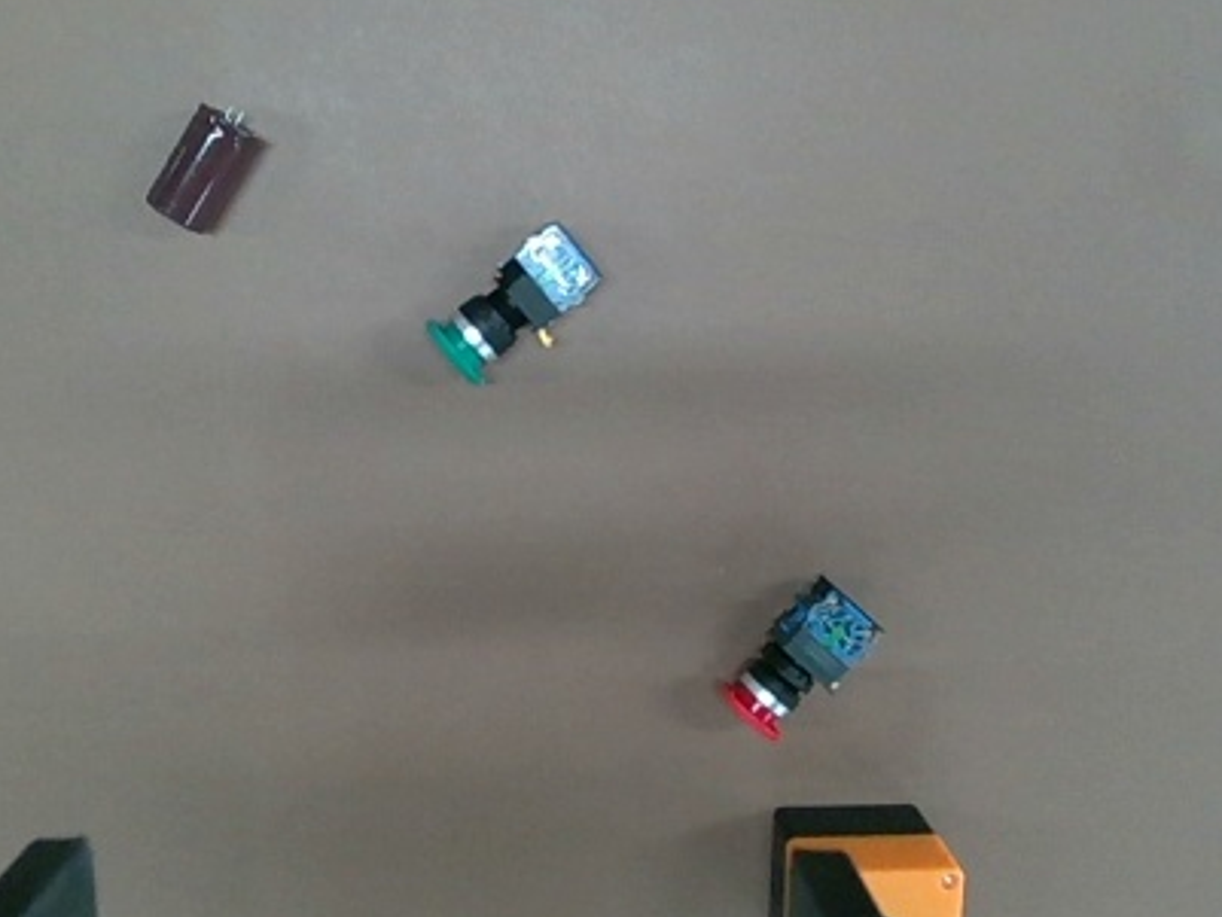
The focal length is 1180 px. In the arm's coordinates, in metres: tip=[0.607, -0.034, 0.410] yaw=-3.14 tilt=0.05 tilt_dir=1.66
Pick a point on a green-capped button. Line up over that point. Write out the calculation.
Green-capped button: pixel (516, 303)
Where the gripper would land: (494, 427)
Error right in the image ≈ 0.011 m
Error up in the image ≈ 0.061 m
Image right, in the arm's axes = (cos(yaw), sin(yaw)) = (cos(-3.14), sin(-3.14)) = (-1.000, -0.002)
Image up, in the arm's axes = (-sin(yaw), cos(yaw)) = (0.002, -1.000)
Move = error right * image right + error up * image up = 0.011 * (-1.000, -0.002) + 0.061 * (0.002, -1.000) = (-0.011, -0.061) m
Goal = tip + move = (0.607, -0.034) + (-0.011, -0.061) = (0.596, -0.095) m
Distance to move = sqrt((-0.011)^2 + (-0.061)^2) = 0.062 m
Lined up already (within 0.02 m)? 0.062 >= 0.02, so no
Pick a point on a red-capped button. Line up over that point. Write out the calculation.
Red-capped button: pixel (796, 659)
Where the gripper would land: (494, 427)
Error right in the image ≈ 0.144 m
Error up in the image ≈ -0.111 m
Image right, in the arm's axes = (cos(yaw), sin(yaw)) = (cos(-3.14), sin(-3.14)) = (-1.000, -0.002)
Image up, in the arm's axes = (-sin(yaw), cos(yaw)) = (0.002, -1.000)
Move = error right * image right + error up * image up = 0.144 * (-1.000, -0.002) + (-0.111) * (0.002, -1.000) = (-0.144, 0.111) m
Goal = tip + move = (0.607, -0.034) + (-0.144, 0.111) = (0.463, 0.077) m
Distance to move = sqrt((-0.144)^2 + 0.111^2) = 0.182 m
Lined up already (within 0.02 m)? 0.182 >= 0.02, so no
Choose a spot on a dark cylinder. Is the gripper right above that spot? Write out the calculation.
Dark cylinder: pixel (202, 169)
Where the gripper would land: (494, 427)
Error right in the image ≈ -0.128 m
Error up in the image ≈ 0.121 m
Image right, in the arm's axes = (cos(yaw), sin(yaw)) = (cos(-3.14), sin(-3.14)) = (-1.000, -0.002)
Image up, in the arm's axes = (-sin(yaw), cos(yaw)) = (0.002, -1.000)
Move = error right * image right + error up * image up = -0.128 * (-1.000, -0.002) + 0.121 * (0.002, -1.000) = (0.128, -0.121) m
Goal = tip + move = (0.607, -0.034) + (0.128, -0.121) = (0.735, -0.155) m
Distance to move = sqrt(0.128^2 + (-0.121)^2) = 0.176 m
Lined up (within 0.02 m)? 0.176 >= 0.02, so no
